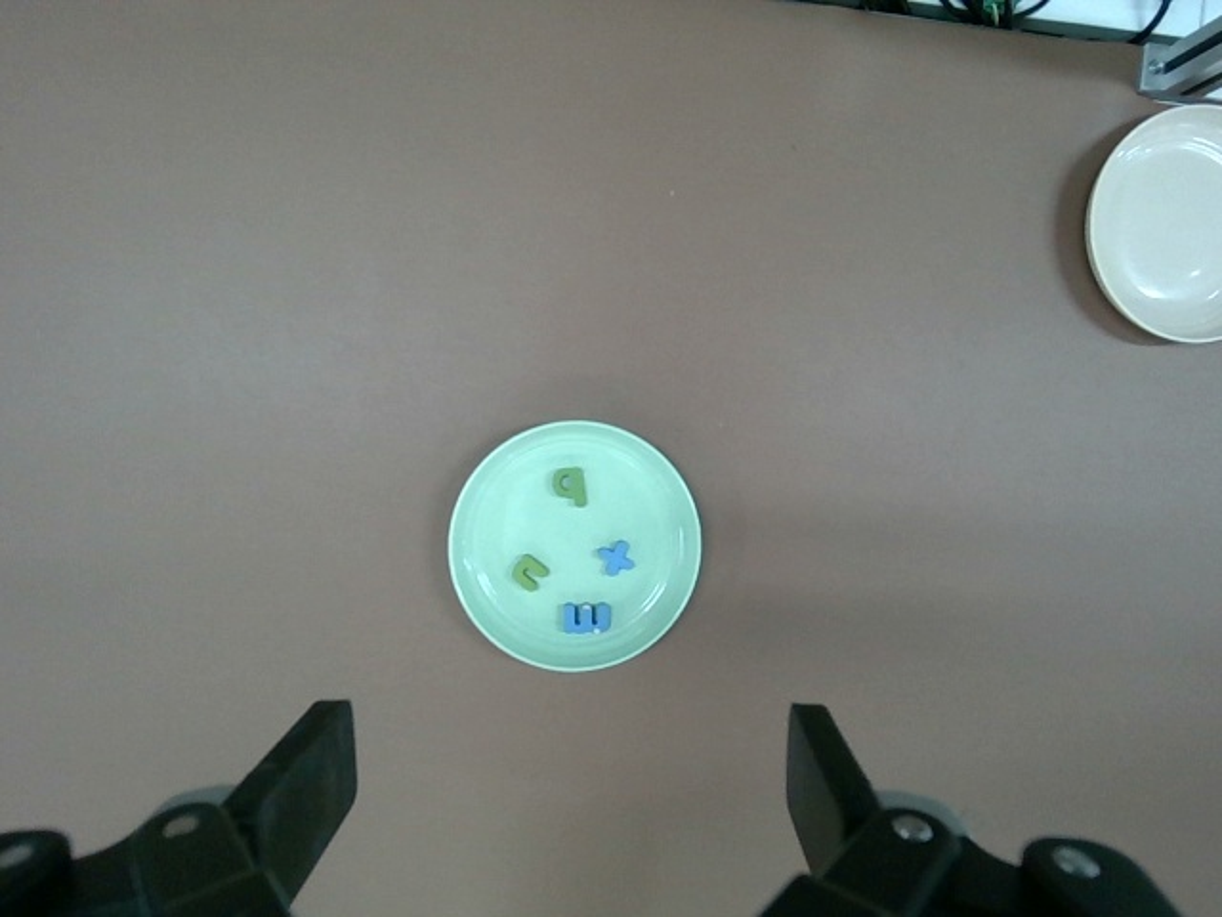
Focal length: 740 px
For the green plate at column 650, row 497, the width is 20.0 centimetres.
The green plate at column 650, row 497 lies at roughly 61.0 centimetres from the camera.
